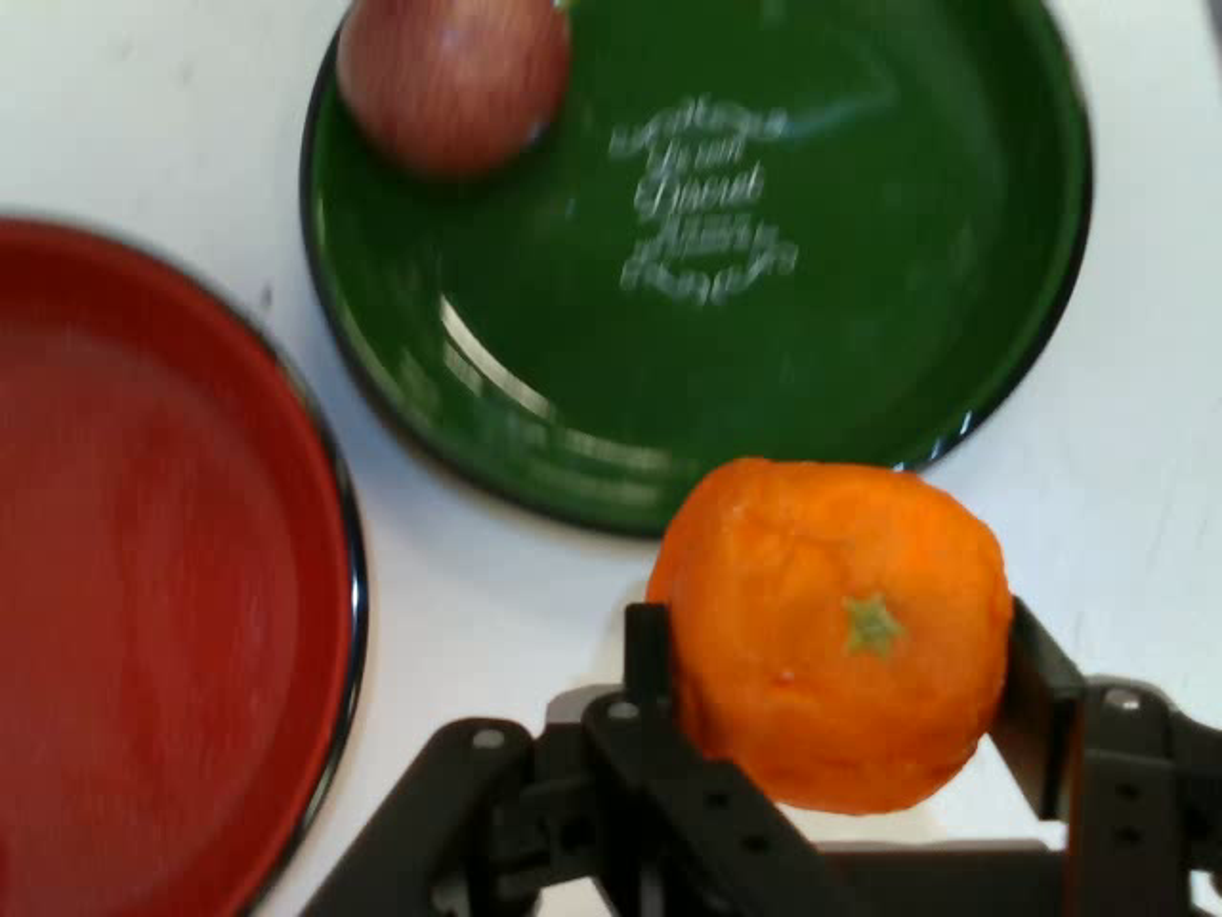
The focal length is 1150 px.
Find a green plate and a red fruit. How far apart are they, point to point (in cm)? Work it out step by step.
Green plate: at (896, 344), depth ≈ 34.5 cm
Red fruit: at (453, 79), depth ≈ 31.7 cm
Offset across the image ≈ 14.6 cm
Depth offset = 34.5 − 31.7 = 2.8 cm
Distance = √(offset across the image² + depth offset²) = √(14.6² + 2.8²) = 14.9 cm
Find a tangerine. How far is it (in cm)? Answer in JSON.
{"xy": [837, 637], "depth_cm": 15.4}
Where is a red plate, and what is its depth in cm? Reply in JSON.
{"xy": [155, 612], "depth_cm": 35.0}
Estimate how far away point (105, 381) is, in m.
0.362
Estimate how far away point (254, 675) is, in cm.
34.3
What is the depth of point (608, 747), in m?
0.126
